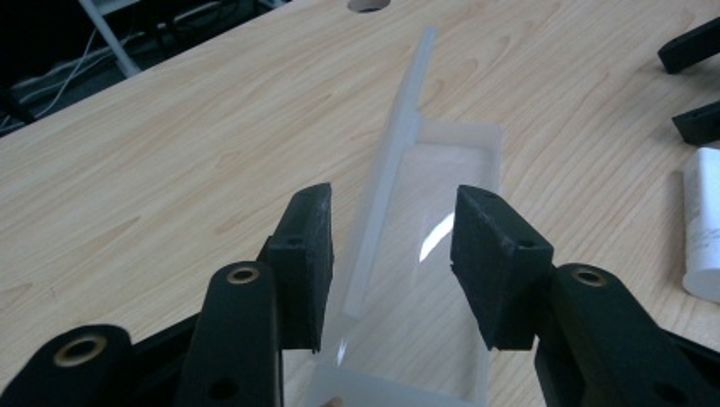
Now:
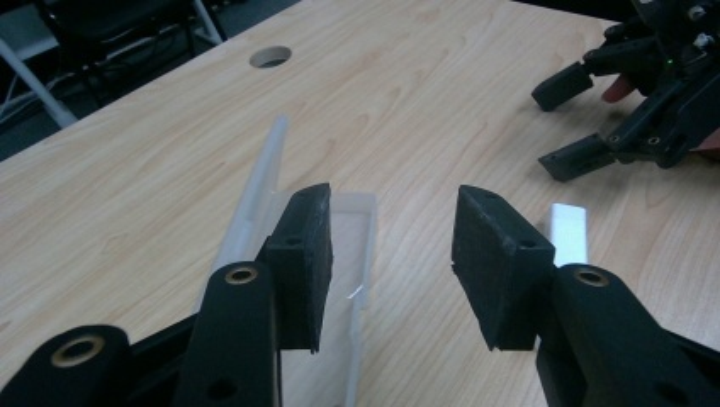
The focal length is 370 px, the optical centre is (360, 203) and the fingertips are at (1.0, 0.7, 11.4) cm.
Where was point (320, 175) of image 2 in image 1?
[429, 112]
